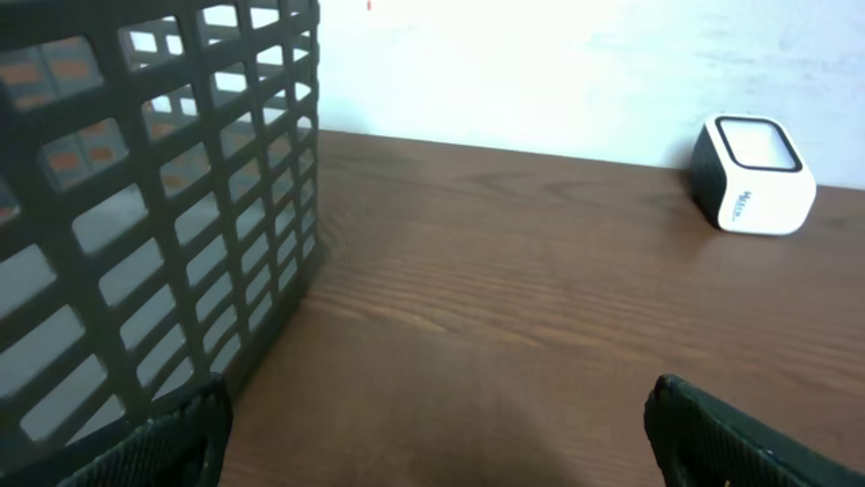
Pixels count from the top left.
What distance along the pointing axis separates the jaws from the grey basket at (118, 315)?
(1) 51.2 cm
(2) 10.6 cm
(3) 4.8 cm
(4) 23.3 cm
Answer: 3
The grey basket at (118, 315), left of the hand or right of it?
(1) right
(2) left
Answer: 2
